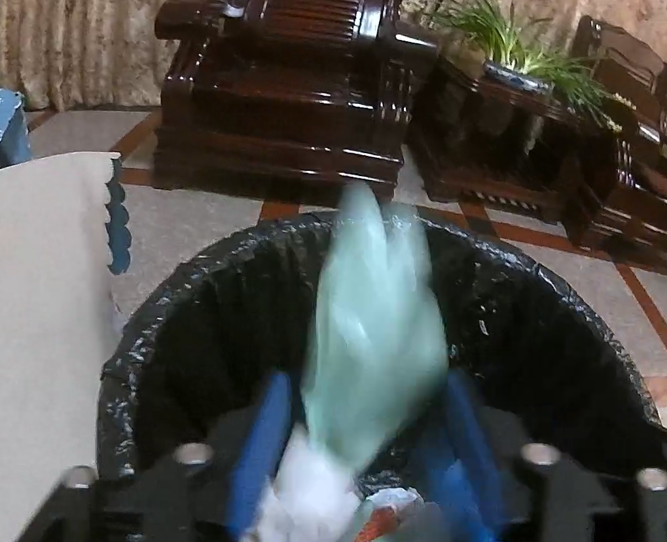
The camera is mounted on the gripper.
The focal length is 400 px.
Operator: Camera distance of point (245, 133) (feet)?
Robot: 4
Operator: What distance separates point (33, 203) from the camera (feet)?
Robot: 1
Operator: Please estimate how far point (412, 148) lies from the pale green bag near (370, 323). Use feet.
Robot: 6
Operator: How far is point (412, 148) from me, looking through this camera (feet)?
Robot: 6
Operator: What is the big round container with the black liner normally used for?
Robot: Holding rubbish
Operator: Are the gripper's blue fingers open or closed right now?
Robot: The gripper's fingers are open, with a gap between them.
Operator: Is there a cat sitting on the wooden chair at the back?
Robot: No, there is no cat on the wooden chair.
